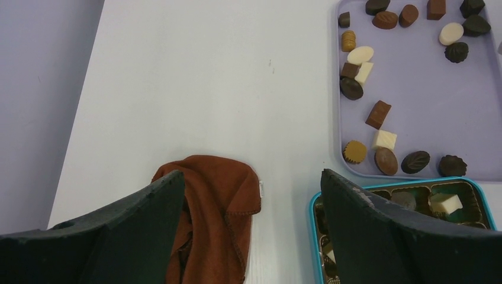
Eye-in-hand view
(1) The purple tray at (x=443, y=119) sits on which side of the fingers, left or right?
a. right
b. left
Solution: a.
(2) The reddish-brown cloth at (x=209, y=251) sits on which side of the fingers, left or right?
a. left
b. right
Solution: a.
(3) How far in front of the end effector tip, along its axis, is the purple tray?
a. 28.3 centimetres
b. 49.1 centimetres
c. 16.3 centimetres
Solution: c.
(4) how far do I still have to push forward to be even with the reddish-brown cloth at (x=209, y=251)
I need it in cm.
Solution: 1.2 centimetres
